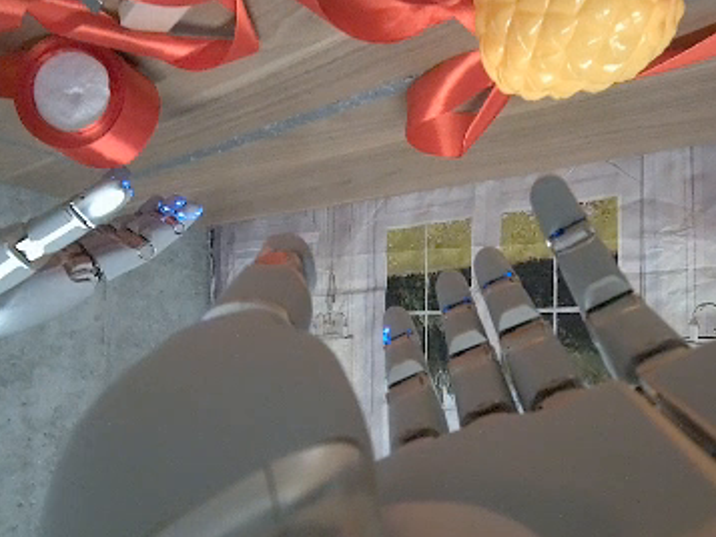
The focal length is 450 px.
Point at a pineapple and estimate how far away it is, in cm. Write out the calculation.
Location: (578, 3)
Edge pixels: (476, 22), (678, 22)
Span in the image = 678 − 476 = 202 px
Actual span ≈ 9.6 cm
Distance = focal length × actual span ÷ span in the image = 450 × 9.6 ÷ 202 = 21.4 cm
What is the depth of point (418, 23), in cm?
30.1
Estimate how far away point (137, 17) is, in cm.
30.3
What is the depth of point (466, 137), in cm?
40.8
